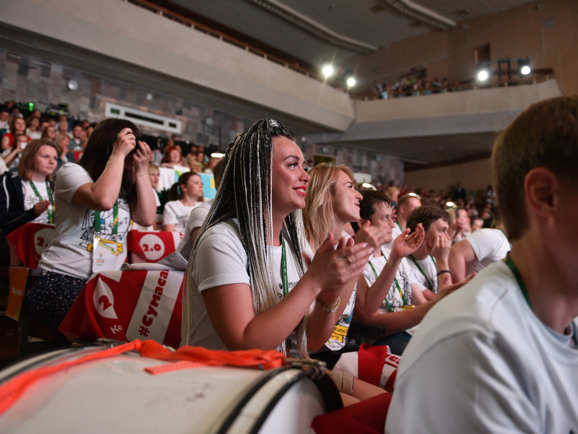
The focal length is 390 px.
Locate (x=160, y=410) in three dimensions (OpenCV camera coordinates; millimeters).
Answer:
(-196, 297, 604)

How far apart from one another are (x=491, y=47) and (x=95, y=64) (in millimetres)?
14123

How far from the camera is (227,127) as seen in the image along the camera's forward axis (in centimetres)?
1306

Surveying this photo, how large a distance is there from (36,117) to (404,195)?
21.7ft

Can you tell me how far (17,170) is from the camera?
10.9 ft

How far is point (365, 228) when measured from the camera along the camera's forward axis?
4.92 ft

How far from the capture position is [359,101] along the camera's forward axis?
15115 mm

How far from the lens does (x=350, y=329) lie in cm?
219

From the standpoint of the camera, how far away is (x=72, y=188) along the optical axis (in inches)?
78.5

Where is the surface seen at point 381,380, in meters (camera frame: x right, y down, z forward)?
(0.35, 0.62, 1.50)

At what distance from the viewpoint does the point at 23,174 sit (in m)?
3.13

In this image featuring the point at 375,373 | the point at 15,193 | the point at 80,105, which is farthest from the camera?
the point at 80,105

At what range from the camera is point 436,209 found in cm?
315

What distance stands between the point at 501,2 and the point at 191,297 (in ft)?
57.7

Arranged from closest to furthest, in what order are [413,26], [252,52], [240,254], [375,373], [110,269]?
1. [240,254]
2. [375,373]
3. [110,269]
4. [252,52]
5. [413,26]

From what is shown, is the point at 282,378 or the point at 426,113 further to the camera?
the point at 426,113

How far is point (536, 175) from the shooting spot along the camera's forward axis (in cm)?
71

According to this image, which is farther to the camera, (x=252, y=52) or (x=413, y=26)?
(x=413, y=26)

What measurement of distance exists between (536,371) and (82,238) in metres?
2.06

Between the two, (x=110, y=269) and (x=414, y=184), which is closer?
(x=110, y=269)

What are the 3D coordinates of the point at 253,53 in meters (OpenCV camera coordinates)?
(-1.10, -5.12, 12.36)

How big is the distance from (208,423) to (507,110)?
15205 mm

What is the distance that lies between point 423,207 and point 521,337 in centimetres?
268
